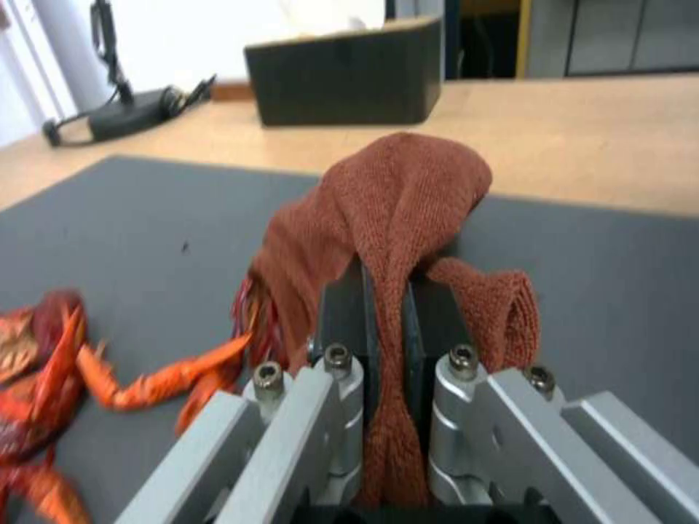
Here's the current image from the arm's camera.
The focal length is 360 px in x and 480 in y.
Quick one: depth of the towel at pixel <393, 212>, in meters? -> Around 0.139 m.
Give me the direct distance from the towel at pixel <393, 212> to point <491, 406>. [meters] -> Around 0.074 m.
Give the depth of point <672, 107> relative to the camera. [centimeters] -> Around 34.5 cm.
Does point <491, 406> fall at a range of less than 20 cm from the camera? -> Yes.
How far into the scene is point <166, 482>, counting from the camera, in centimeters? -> Around 6.3 cm.
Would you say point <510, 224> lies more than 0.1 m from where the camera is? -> Yes.
